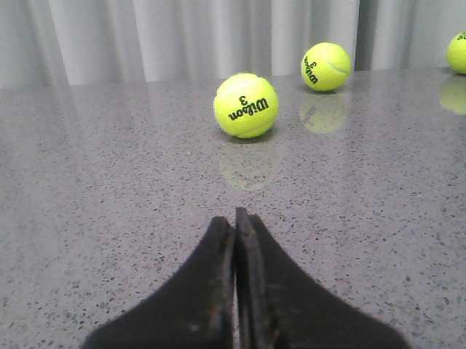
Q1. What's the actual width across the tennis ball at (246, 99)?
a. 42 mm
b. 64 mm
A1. b

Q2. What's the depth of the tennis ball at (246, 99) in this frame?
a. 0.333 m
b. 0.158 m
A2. a

